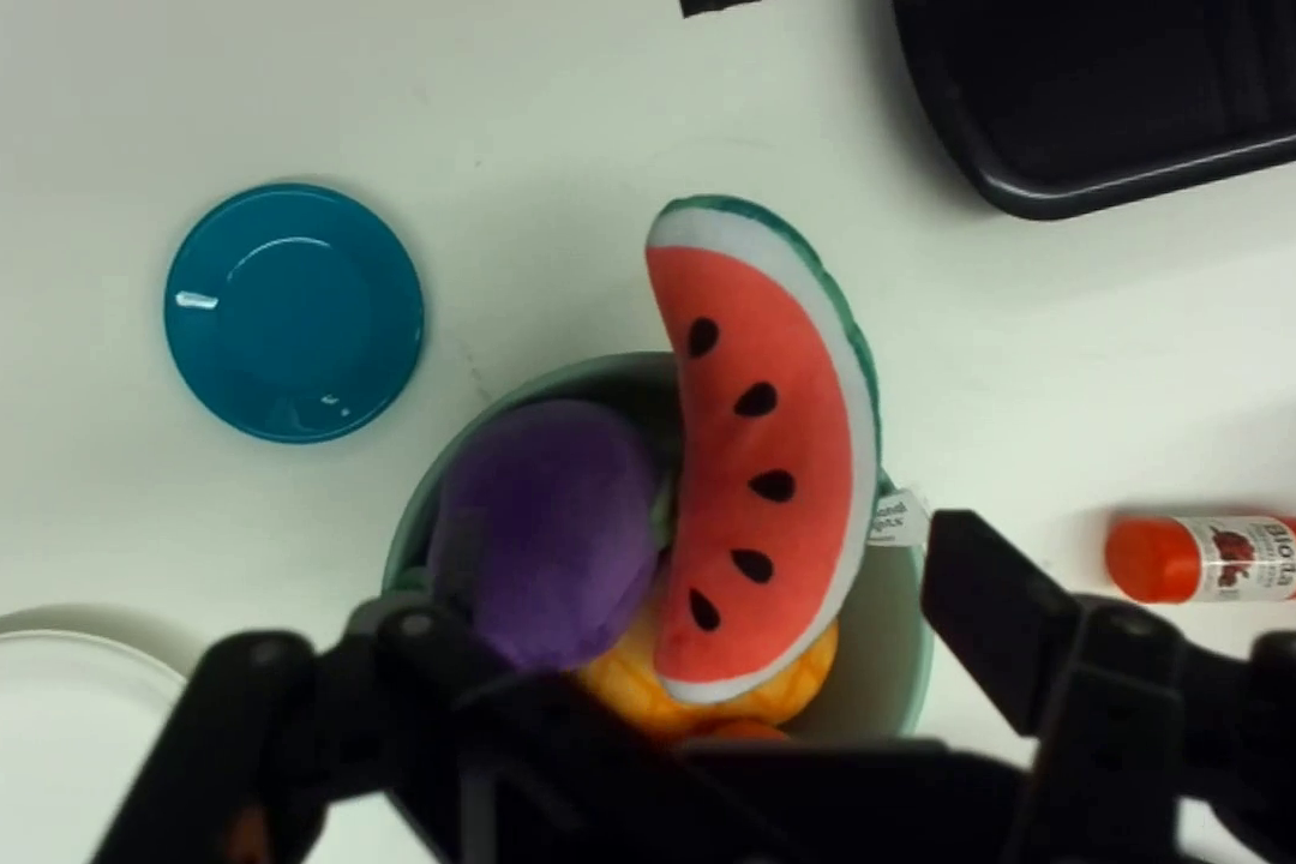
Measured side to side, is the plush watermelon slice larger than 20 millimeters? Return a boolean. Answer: true
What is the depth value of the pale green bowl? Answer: Approximately 284 millimeters.
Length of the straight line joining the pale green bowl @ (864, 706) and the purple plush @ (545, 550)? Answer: Close to 132 millimeters.
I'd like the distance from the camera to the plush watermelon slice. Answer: Roughly 207 millimeters from the viewpoint.
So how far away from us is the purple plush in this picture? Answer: Depth: 227 millimeters.
